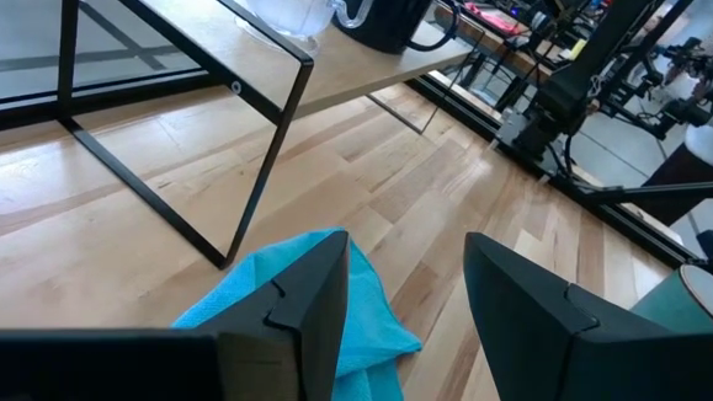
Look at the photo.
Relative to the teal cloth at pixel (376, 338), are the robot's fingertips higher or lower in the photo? higher
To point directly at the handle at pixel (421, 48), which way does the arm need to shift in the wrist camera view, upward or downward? up
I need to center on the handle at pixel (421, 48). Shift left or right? right
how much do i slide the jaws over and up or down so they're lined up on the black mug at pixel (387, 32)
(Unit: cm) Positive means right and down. (-0.2, -6.1)
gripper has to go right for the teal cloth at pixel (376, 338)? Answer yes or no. no
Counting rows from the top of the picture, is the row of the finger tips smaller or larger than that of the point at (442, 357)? smaller
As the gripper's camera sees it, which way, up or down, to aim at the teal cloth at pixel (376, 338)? down
